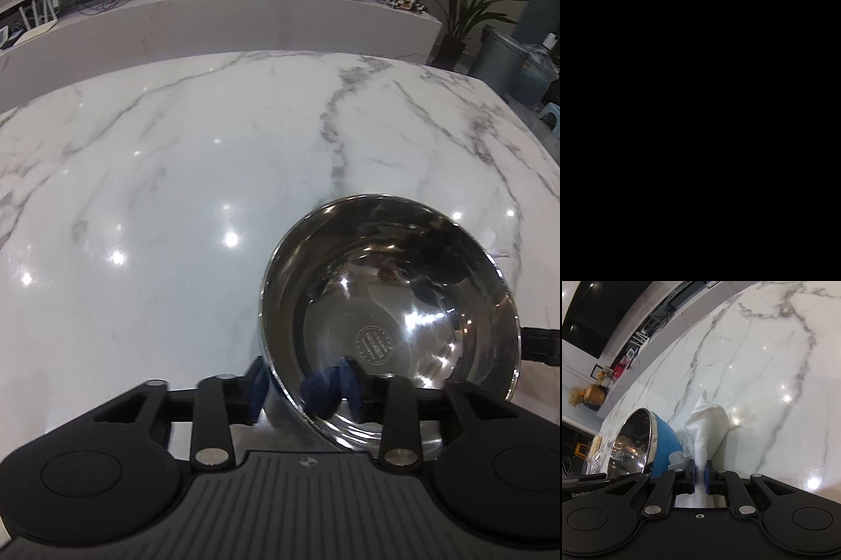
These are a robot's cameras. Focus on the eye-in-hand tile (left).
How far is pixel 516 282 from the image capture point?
225mm

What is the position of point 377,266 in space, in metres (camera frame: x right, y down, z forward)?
(0.055, -0.008, 0.175)

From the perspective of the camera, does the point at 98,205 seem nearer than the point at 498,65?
Yes

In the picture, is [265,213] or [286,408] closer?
[286,408]

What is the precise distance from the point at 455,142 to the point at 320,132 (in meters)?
0.168

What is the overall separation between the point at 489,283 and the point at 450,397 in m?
0.105

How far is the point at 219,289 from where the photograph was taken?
0.197 meters

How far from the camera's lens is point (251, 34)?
0.999 meters

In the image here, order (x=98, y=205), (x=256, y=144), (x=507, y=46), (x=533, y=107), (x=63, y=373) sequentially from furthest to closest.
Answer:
(x=533, y=107) > (x=507, y=46) > (x=256, y=144) > (x=98, y=205) > (x=63, y=373)

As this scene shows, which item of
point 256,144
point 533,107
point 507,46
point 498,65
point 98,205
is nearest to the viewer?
point 98,205

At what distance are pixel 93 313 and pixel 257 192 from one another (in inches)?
5.69

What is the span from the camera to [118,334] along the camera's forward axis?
177 millimetres

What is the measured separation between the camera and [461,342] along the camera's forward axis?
0.162 m

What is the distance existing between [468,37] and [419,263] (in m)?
1.831

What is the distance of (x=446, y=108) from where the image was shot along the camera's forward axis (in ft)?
1.136

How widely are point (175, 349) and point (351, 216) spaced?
121mm

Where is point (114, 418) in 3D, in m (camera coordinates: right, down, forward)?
(-0.047, 0.038, 0.076)

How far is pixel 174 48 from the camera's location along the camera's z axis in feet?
3.209

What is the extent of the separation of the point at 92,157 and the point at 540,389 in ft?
1.414

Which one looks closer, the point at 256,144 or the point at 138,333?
the point at 138,333

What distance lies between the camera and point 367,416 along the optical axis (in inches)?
3.66

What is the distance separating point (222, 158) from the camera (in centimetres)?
24.9

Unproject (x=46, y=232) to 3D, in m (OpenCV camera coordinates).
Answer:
(-0.186, -0.038, 0.204)
